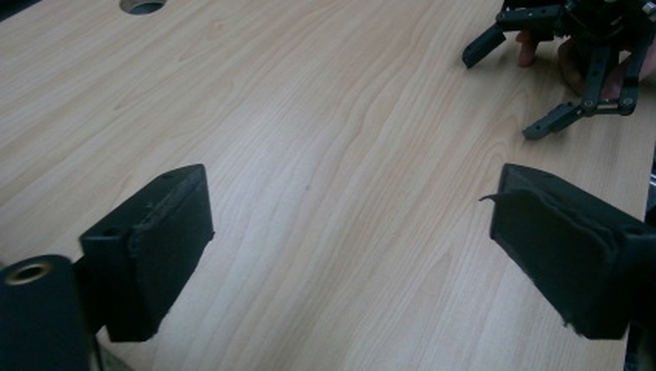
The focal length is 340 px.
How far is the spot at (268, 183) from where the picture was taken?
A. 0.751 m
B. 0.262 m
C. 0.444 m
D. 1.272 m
B
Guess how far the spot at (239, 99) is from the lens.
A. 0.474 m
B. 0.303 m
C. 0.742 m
B
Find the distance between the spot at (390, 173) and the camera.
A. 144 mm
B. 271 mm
B
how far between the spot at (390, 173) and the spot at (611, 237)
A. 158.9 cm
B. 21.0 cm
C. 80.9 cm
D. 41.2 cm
B
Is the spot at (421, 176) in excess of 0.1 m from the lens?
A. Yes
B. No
A
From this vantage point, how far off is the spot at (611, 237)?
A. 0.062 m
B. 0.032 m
A
